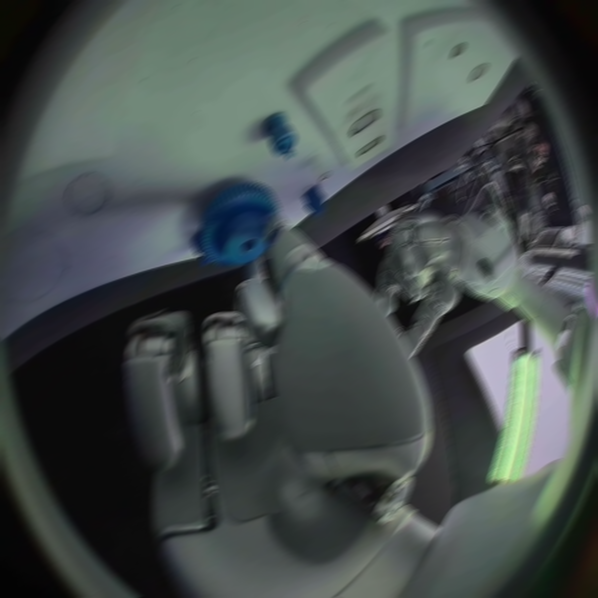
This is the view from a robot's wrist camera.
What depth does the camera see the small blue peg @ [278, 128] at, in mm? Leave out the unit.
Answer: 72
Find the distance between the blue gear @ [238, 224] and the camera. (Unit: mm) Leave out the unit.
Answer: 105
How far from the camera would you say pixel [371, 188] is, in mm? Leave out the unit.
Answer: 278
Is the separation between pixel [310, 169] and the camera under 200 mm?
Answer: Yes.
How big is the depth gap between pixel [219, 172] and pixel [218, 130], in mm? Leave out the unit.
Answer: 26
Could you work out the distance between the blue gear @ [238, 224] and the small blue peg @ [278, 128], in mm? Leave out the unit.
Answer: 54
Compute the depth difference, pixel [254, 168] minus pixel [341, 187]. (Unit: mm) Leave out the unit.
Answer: -107
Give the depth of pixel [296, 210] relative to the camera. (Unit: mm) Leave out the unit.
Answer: 213
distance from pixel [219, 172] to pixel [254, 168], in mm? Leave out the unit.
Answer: 26
